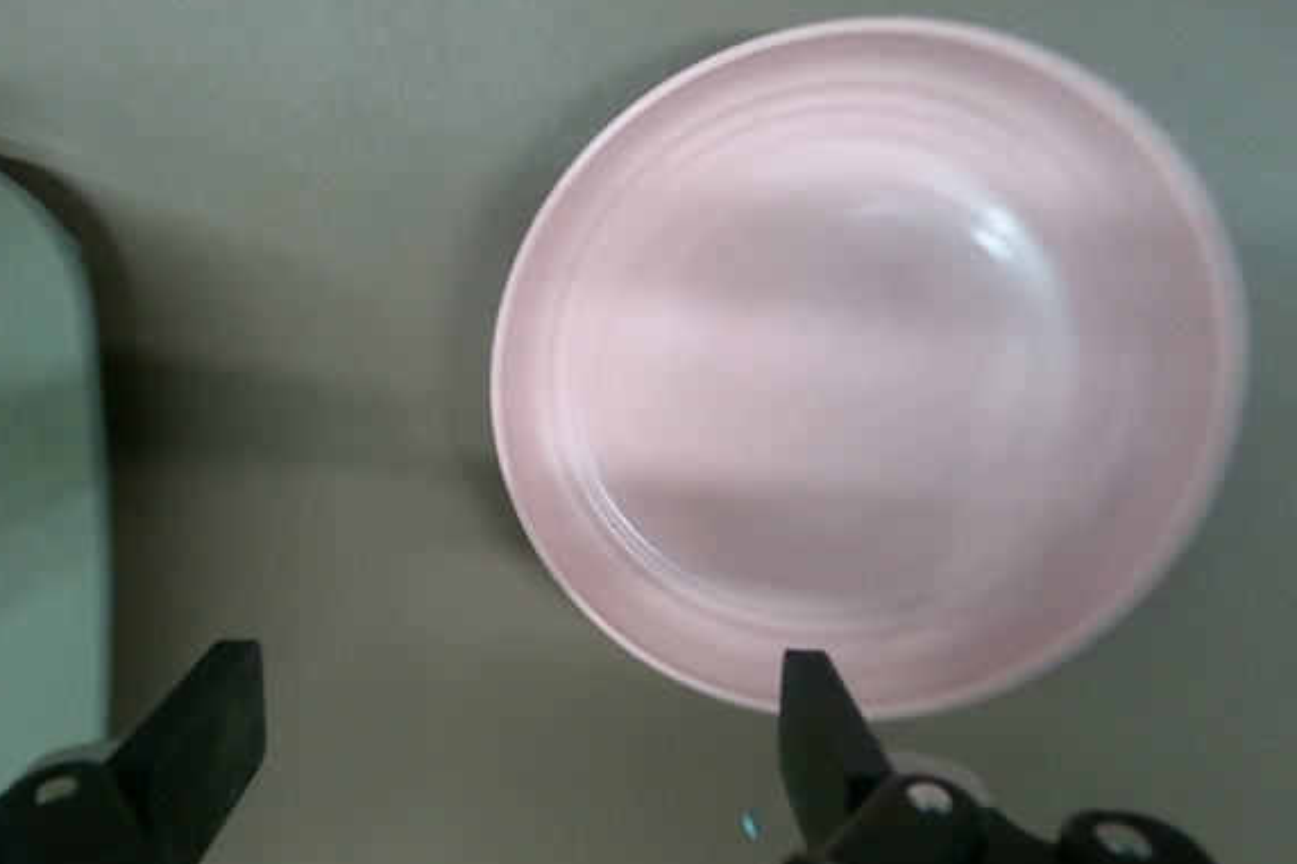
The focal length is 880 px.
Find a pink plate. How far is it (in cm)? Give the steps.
Position in the image: (871, 363)
Edge pixels: (497, 338), (1241, 394)
Size in the image = √((1241 − 497)² + (394 − 338)²) = 746 px
True size ≈ 21.4 cm
Depth = focal length × true size ÷ size in the image = 880 × 21.4 ÷ 746 = 25.2 cm
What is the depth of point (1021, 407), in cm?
25.8
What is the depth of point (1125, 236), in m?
0.242
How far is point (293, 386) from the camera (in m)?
0.277
